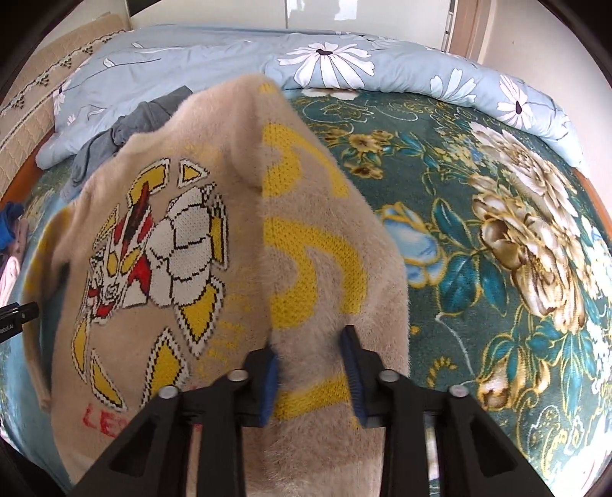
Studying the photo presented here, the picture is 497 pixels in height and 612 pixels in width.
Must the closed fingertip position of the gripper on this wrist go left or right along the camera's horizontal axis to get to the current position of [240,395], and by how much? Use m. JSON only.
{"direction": "left", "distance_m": 0.026}

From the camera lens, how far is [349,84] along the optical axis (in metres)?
0.32

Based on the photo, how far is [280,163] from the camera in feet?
0.43

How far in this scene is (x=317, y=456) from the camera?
0.09 m

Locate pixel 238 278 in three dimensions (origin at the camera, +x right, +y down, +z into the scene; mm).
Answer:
(-51, 6, 161)

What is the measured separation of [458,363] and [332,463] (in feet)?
0.38

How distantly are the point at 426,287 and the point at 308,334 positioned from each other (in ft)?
0.37

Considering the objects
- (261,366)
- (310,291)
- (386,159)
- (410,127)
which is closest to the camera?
(261,366)

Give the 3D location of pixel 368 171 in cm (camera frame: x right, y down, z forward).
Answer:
(6.3, -10.6, 23.3)

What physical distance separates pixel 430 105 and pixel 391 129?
0.582 ft

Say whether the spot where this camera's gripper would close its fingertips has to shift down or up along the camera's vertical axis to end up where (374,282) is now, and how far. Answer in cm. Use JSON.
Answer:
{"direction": "up", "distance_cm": 2.9}

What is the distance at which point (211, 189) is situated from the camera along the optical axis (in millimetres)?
193

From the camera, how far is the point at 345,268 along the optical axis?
0.12 meters

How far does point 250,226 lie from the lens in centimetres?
18.1

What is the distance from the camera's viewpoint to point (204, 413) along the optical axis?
6.2 centimetres

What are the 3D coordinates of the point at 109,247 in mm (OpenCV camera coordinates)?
(-214, -23, 182)

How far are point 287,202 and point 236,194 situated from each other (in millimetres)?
89

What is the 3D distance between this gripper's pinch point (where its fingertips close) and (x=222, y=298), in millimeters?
67

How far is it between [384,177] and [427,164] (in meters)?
0.07

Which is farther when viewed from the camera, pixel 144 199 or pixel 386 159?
pixel 386 159

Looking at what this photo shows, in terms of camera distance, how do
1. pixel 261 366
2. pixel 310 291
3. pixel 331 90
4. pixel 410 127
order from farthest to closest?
pixel 331 90 → pixel 410 127 → pixel 310 291 → pixel 261 366

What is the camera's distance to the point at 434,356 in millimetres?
144

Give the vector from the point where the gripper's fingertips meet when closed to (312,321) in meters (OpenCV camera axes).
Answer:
(0.000, -0.011, -0.017)

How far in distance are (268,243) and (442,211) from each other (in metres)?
0.18

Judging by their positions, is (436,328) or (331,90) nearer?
(436,328)

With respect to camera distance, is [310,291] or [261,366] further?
[310,291]

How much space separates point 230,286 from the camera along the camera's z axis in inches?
6.17
